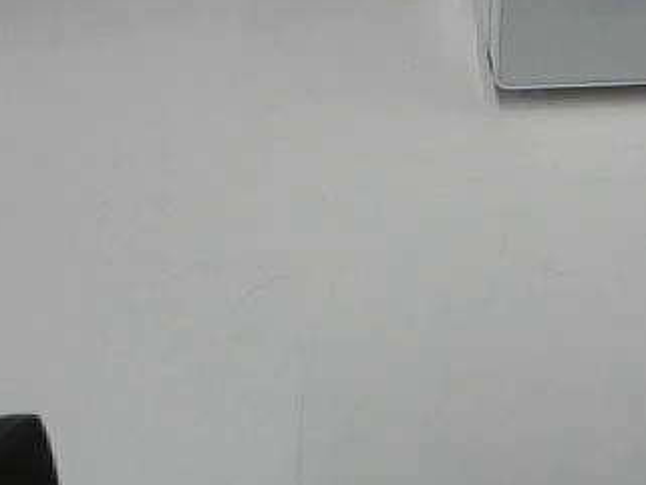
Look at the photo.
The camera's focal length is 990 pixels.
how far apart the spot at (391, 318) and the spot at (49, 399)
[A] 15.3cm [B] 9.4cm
[A]
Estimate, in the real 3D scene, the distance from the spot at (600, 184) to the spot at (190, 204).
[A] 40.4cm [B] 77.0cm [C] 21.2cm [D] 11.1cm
[C]
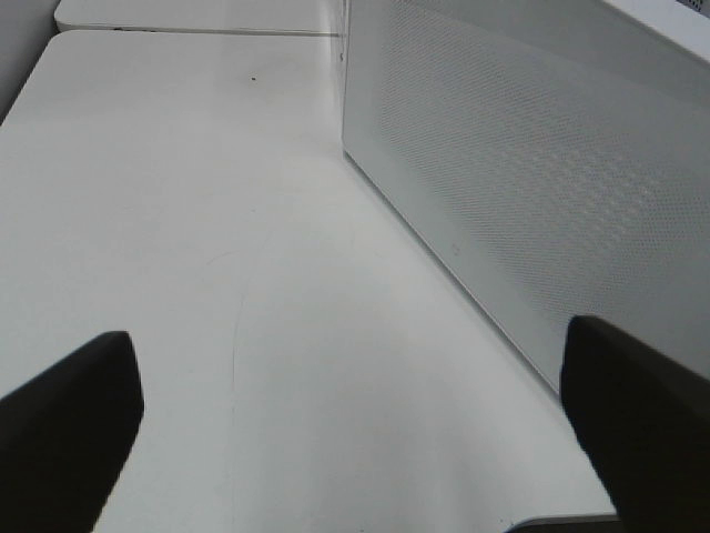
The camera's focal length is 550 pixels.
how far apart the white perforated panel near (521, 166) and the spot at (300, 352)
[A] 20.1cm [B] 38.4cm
[A]
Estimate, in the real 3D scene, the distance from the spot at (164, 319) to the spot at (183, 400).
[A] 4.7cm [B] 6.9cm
[B]
